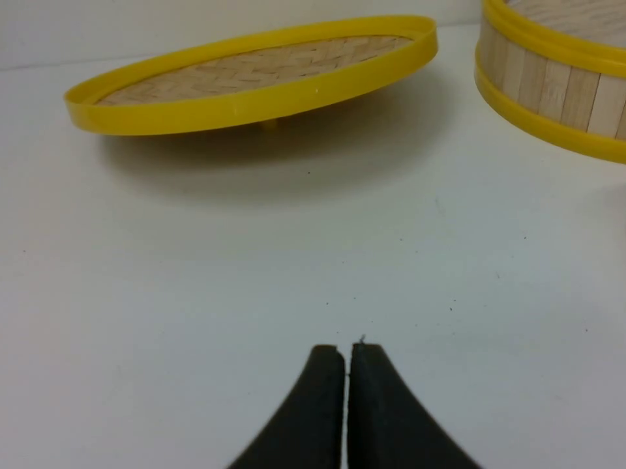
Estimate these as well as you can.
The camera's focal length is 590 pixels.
| point (427, 219) camera range | 36.0cm. |
| point (395, 301) depth estimate | 31.2cm. |
| point (508, 78)/point (126, 378) closer to camera | Point (126, 378). |
| true distance point (427, 219) to point (41, 242) | 24.0cm. |
| larger camera distance point (377, 101) or point (41, 242) | Point (377, 101). |
| camera range to point (475, 264) | 32.7cm. |
